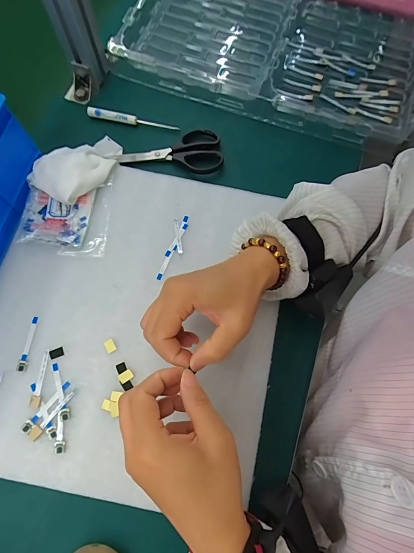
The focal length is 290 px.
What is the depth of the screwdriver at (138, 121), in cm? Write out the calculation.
Opposite edges: (86, 111), (179, 130)
Actual size across the line of sight ≈ 13.7 cm
Size in pixels = √((179 − 86)² + (130 − 111)²) = 95 px
Distance = focal length × actual size ÷ size in pixels = 290 × 13.7 ÷ 95 = 41.8 cm
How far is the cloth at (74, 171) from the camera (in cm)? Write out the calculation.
Opposite edges: (40, 190), (116, 142)
Actual size across the line of sight ≈ 11.5 cm
Size in pixels = √((116 − 40)² + (190 − 142)²) = 90 px
Distance = focal length × actual size ÷ size in pixels = 290 × 11.5 ÷ 90 = 37.1 cm
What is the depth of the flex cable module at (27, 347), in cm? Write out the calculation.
Opposite edges: (38, 316), (19, 372)
Actual size across the line of sight ≈ 6.3 cm
Size in pixels = √((38 − 19)² + (372 − 316)²) = 59 px
Distance = focal length × actual size ÷ size in pixels = 290 × 6.3 ÷ 59 = 31.0 cm
